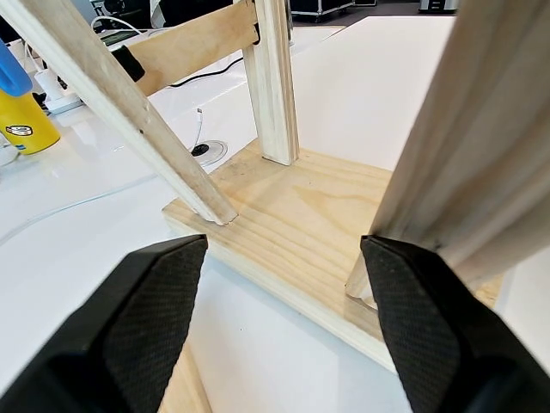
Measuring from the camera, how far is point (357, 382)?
0.466ft

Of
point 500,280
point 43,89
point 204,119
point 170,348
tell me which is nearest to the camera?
point 170,348

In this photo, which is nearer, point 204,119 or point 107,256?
point 107,256

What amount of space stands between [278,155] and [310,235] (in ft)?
0.32

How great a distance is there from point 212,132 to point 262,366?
0.31 metres

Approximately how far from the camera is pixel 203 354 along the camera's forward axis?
165mm

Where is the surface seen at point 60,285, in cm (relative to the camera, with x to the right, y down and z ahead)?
(-18.7, 5.1, 22.2)

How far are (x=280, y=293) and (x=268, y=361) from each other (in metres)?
0.04

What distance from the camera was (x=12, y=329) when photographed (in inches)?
7.84

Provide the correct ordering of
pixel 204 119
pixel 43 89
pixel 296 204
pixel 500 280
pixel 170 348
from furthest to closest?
pixel 43 89, pixel 204 119, pixel 296 204, pixel 500 280, pixel 170 348

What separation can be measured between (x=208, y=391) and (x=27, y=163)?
0.48 metres

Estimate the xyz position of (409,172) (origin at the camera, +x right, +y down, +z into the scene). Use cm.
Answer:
(3.7, -1.5, 7.4)

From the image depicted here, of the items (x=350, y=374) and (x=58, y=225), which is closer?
(x=350, y=374)

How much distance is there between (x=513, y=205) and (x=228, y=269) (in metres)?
0.18

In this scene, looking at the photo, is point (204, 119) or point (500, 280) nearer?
point (500, 280)

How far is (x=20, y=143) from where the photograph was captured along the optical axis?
16.35 inches

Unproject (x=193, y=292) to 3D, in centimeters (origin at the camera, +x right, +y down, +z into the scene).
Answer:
(-3.0, 2.3, 9.0)

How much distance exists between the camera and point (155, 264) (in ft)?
0.22

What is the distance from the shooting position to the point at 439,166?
0.07m

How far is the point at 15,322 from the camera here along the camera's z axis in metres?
0.20

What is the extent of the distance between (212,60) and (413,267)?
172 millimetres

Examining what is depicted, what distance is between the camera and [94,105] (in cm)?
12.7

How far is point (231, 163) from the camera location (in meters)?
0.26
